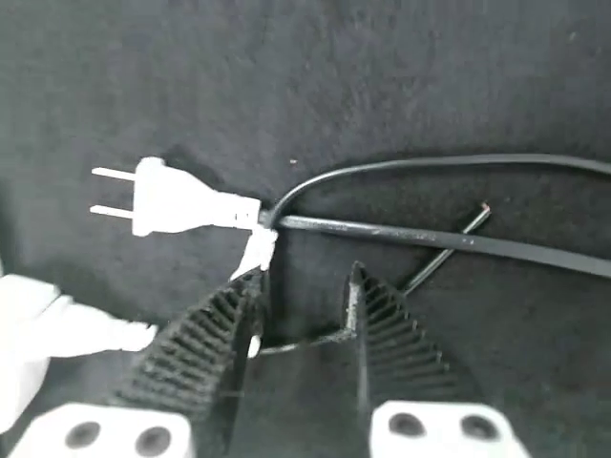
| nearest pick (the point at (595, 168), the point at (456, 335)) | The point at (595, 168). |
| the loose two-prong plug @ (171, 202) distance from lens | 0.14 m. |
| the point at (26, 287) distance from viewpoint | 0.15 m. |
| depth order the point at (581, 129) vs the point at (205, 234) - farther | The point at (205, 234). |
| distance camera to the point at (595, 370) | 0.14 m. |
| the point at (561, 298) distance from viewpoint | 0.13 m. |
